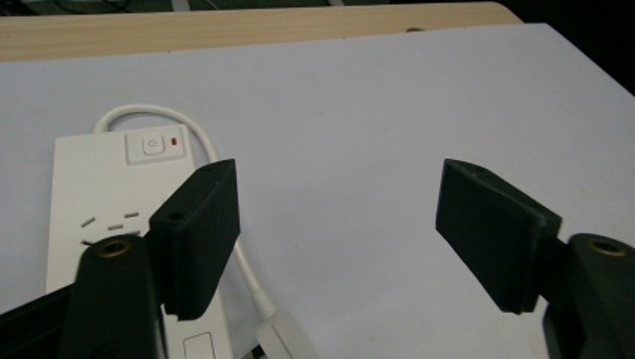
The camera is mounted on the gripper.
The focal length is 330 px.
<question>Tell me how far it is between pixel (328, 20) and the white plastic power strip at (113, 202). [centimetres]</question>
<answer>36.7 cm</answer>
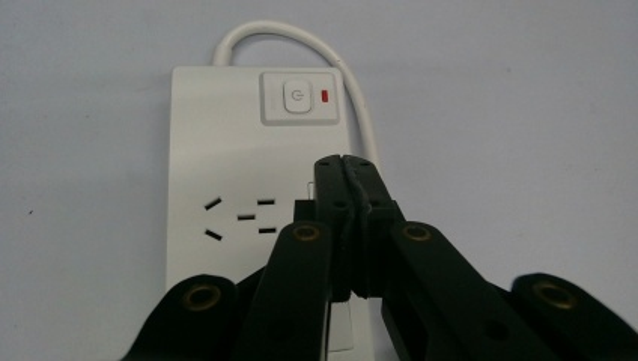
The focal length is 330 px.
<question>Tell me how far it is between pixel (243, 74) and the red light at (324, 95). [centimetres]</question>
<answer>4.2 cm</answer>
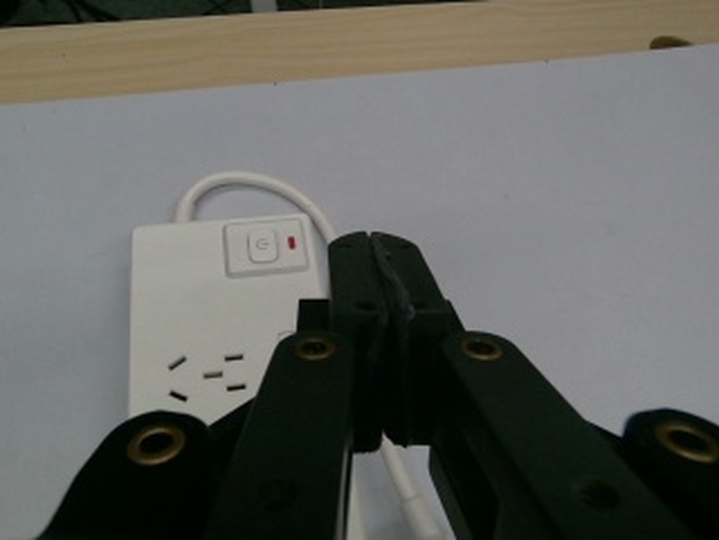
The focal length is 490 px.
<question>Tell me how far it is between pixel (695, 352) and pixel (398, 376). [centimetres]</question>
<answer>25.2 cm</answer>
